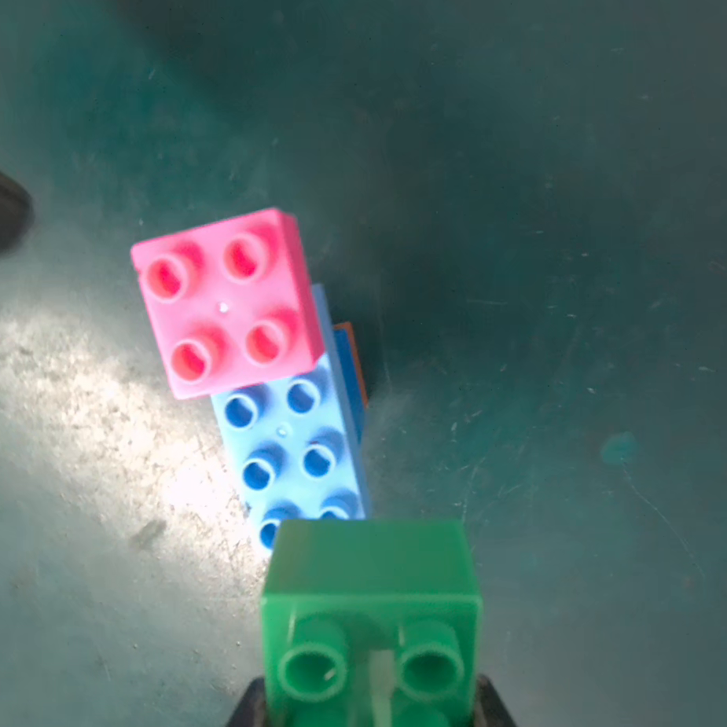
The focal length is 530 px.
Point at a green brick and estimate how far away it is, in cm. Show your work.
Pixel: (372, 593)
Opposite edges: (268, 704), (471, 704)
Apparent span = 471 - 268 = 203 px
True span ≈ 3.0 cm
Distance from the camera = focal length · true span / apparent span = 530 · 3.0 / 203 = 7.8 cm
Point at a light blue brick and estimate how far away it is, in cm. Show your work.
Pixel: (288, 430)
Opposite edges: (230, 461), (352, 420)
Apparent span = √((352 - 230)² + (461 - 420)²) = 129 px
True span ≈ 3.4 cm
Distance from the camera = focal length · true span / apparent span = 530 · 3.4 / 129 = 14.0 cm
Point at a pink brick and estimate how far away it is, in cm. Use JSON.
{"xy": [225, 283], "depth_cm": 11.3}
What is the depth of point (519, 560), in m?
0.228
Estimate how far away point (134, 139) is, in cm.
20.0
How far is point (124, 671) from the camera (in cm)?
25.0
